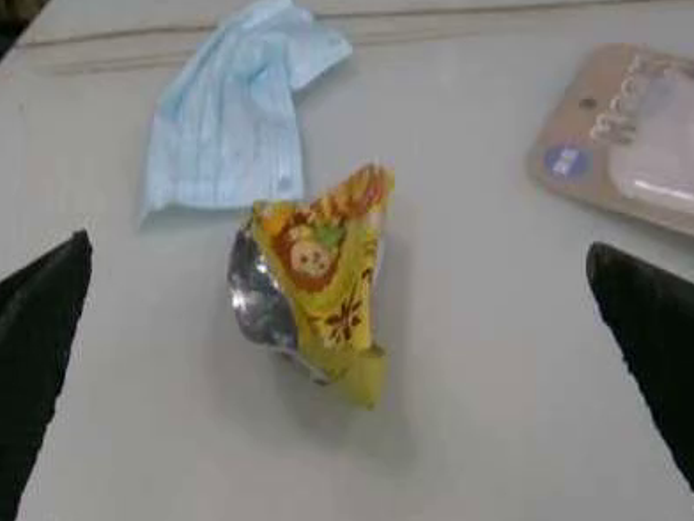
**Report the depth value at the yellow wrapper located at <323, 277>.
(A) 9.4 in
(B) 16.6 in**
(A) 9.4 in

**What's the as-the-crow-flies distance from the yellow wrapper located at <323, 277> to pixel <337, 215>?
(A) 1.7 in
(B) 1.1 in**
(B) 1.1 in

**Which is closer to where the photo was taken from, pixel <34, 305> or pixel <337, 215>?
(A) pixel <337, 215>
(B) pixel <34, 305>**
(B) pixel <34, 305>

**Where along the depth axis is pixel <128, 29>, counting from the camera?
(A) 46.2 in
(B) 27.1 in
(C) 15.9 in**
(C) 15.9 in

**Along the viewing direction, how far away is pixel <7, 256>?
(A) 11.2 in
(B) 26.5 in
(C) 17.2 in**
(A) 11.2 in

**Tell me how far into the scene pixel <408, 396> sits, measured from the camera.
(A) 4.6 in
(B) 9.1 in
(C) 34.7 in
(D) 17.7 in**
(B) 9.1 in

